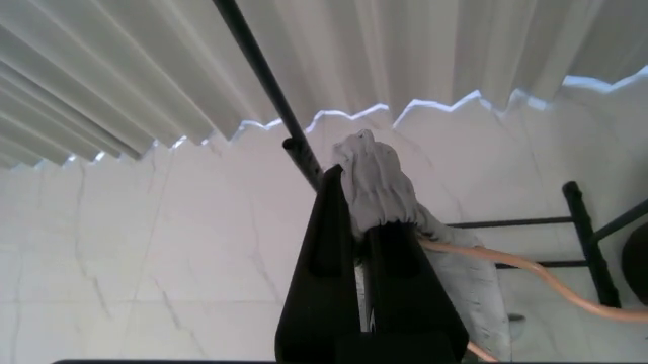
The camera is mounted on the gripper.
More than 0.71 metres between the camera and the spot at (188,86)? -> yes
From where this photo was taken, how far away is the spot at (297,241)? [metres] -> 1.29 metres
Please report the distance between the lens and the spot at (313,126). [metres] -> 1.51 metres
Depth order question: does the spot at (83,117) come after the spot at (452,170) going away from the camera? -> yes
